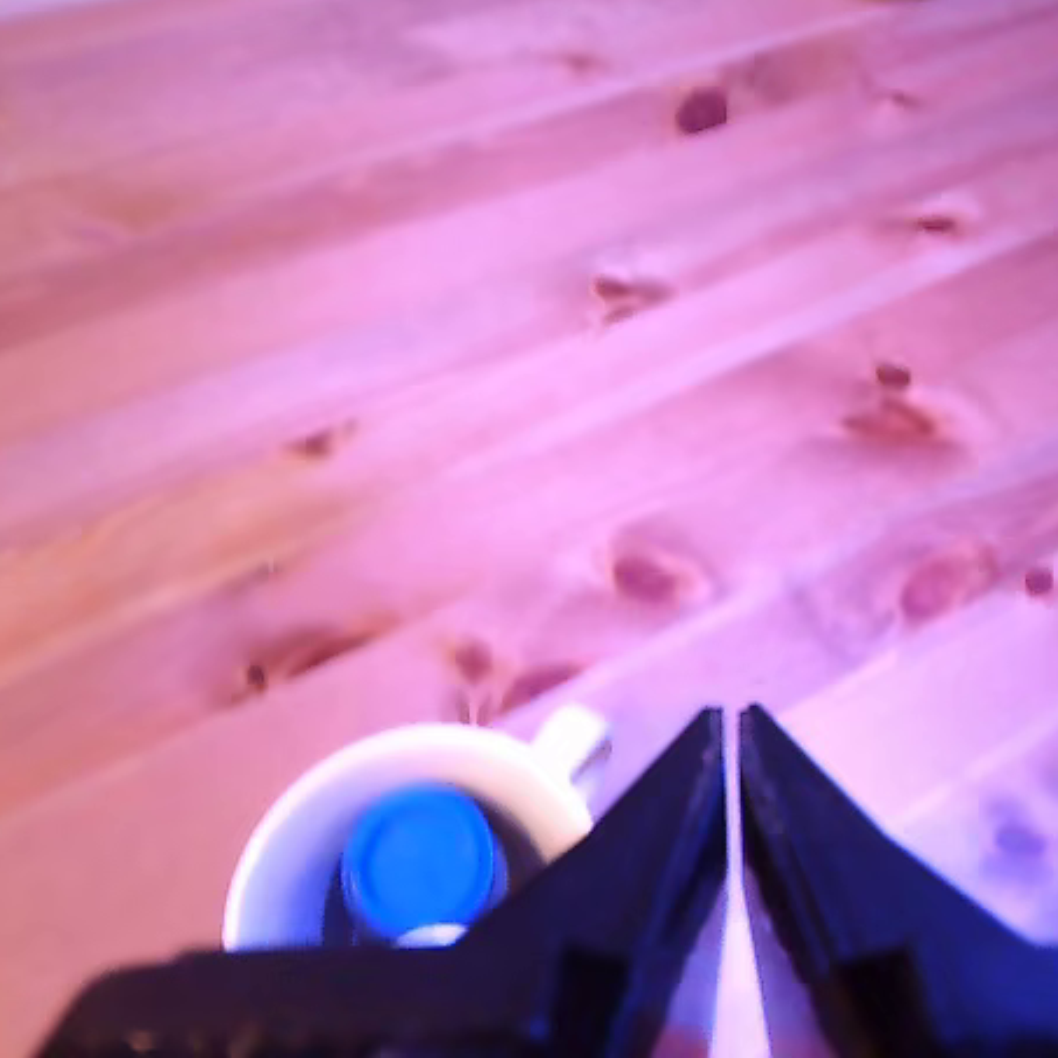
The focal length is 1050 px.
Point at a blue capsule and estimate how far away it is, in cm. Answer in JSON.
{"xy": [416, 860], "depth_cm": 25.7}
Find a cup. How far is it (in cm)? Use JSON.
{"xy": [318, 795], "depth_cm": 25.2}
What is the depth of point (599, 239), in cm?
49.3
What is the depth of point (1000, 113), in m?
0.583
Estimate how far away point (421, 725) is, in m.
0.347
